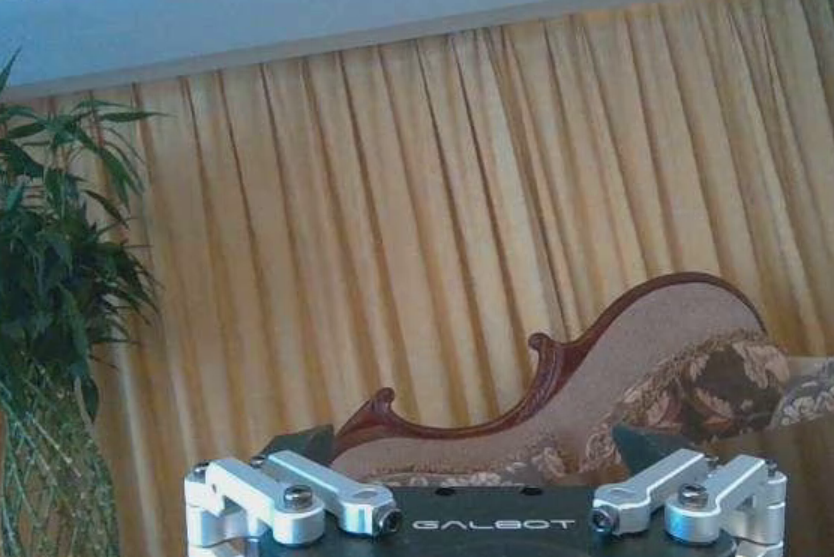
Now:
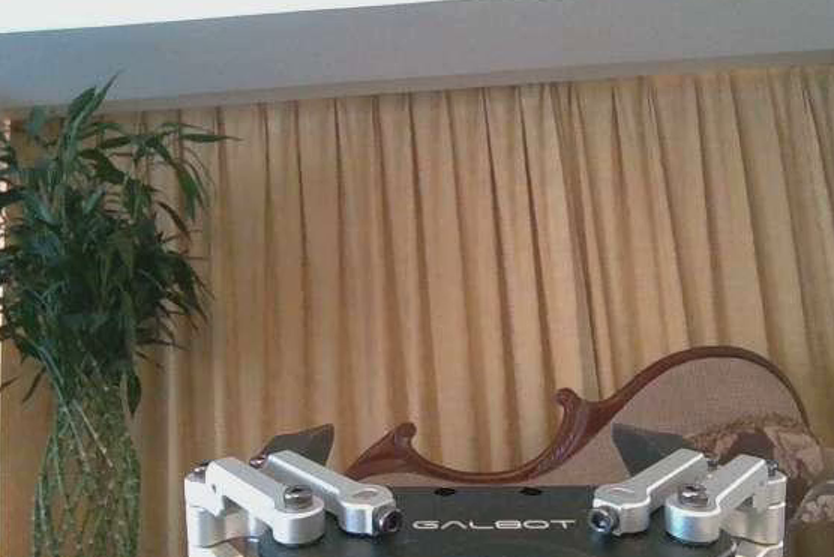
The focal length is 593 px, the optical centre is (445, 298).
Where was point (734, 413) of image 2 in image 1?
[701, 335]
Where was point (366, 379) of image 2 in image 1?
[333, 351]
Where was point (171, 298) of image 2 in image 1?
[116, 292]
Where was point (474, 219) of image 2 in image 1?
[423, 176]
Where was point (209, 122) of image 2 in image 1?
[127, 100]
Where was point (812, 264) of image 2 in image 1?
[752, 186]
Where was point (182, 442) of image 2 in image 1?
[148, 442]
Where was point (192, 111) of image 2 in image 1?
[105, 91]
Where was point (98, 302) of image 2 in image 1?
[37, 305]
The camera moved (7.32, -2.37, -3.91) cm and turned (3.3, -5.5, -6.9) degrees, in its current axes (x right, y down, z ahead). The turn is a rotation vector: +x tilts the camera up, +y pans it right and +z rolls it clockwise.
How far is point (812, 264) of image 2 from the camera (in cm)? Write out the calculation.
Match in image 1: (752, 186)
Lens distortion: small
Without the rotation = (752, 186) rotated by (-3.3, 5.5, 6.9) degrees = (835, 258)
Parallax in x = 835 - 812 = 23 px
Pixels from centre = 835 - 445 = 390 px
Depth = (focal length * move right - pixels from centre * move ahead) / parallax = (593 * 7.32 - 390 * (-3.91)) / 23 = (4340.76 - (-1524.9)) / 23 = 5865.66 / 23 = 255.0 cm
